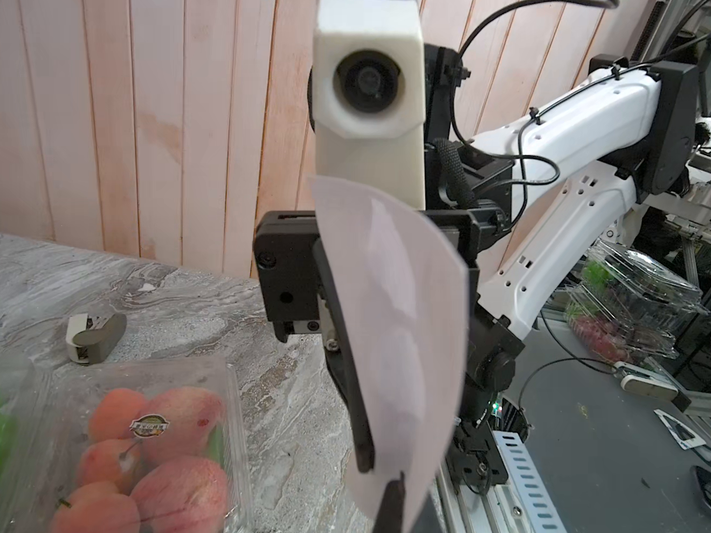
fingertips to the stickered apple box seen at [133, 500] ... Left: 18.2 cm; down: 14.0 cm; forward: 9.3 cm
